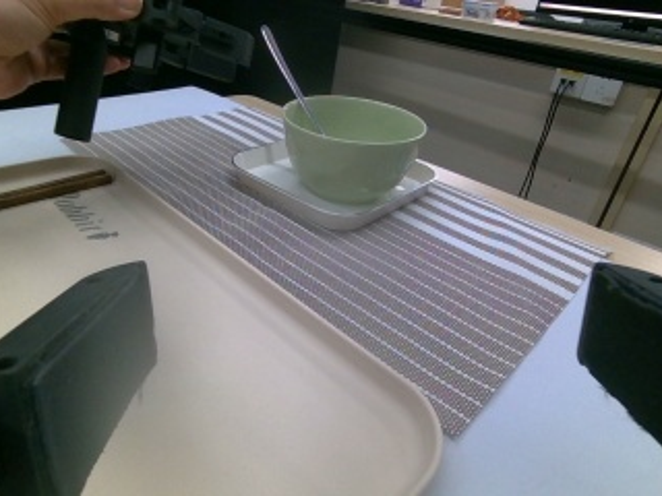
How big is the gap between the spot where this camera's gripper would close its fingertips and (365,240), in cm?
22.9

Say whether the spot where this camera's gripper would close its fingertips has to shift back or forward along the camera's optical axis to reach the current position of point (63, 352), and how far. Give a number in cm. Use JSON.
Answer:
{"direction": "back", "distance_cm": 5.5}

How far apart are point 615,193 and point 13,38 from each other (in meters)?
1.500

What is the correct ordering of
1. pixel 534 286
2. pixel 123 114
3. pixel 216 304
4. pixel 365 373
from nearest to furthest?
pixel 365 373 < pixel 216 304 < pixel 534 286 < pixel 123 114

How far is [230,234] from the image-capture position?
1.074 feet

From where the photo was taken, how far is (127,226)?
316mm

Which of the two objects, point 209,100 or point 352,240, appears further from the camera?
point 209,100

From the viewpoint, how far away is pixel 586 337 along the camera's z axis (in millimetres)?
86

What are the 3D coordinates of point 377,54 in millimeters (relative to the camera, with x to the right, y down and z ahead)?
(169, -706, 1637)

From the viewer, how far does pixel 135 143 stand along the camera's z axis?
17.91 inches

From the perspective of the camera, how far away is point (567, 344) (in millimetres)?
264

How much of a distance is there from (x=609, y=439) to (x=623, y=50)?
123.2 cm

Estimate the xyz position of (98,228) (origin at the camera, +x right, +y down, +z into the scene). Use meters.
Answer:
(-0.162, -0.014, 0.310)

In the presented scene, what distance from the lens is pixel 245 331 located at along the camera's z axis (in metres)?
0.241

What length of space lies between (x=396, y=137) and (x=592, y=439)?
0.275 metres

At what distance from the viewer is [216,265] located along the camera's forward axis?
287mm

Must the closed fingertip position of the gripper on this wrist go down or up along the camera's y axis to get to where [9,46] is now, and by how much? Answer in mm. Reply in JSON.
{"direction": "up", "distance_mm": 126}

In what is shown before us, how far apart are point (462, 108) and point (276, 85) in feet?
2.116

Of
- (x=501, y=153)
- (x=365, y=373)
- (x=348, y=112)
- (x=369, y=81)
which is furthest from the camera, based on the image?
(x=369, y=81)

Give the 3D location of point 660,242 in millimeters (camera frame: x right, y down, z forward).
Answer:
(971, -15, 1324)

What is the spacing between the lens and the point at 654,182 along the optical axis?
1275mm

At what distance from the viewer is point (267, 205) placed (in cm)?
36.9

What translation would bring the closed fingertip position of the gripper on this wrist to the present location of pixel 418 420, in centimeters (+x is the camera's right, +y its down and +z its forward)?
(3.2, 7.1, 8.9)

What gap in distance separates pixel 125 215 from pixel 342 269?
0.538 ft

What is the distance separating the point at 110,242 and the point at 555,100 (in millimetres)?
1382

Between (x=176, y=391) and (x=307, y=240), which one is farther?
(x=307, y=240)
